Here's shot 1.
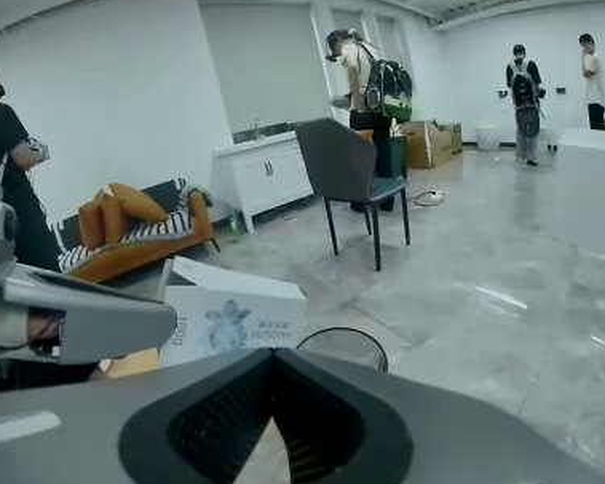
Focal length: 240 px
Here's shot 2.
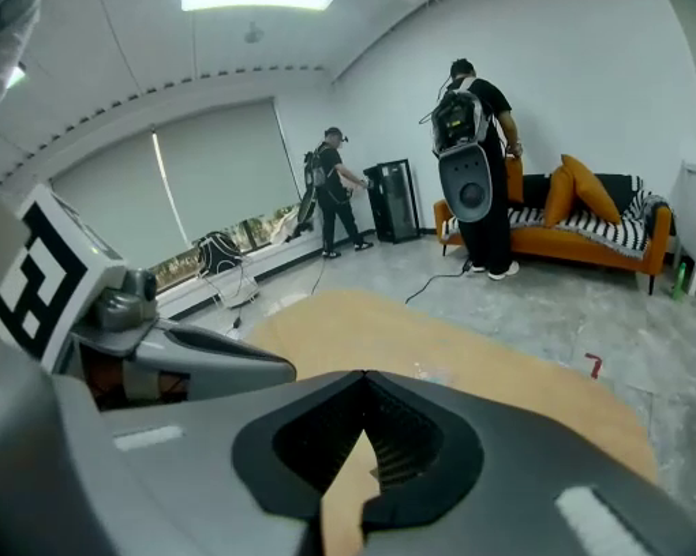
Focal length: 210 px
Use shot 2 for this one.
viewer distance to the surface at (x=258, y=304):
83.0 in.
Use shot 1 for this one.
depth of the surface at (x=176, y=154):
80.4 in.
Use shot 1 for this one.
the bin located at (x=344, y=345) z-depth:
26.9 in.
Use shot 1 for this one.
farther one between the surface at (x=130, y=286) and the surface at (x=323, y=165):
The surface at (x=130, y=286).
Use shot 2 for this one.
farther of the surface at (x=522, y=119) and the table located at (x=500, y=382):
The surface at (x=522, y=119).
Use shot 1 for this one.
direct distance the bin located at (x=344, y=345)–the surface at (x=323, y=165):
32.3 in.
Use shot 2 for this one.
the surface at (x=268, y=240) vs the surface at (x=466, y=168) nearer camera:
The surface at (x=466, y=168).
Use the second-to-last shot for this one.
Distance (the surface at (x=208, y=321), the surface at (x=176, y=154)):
93.7 in.
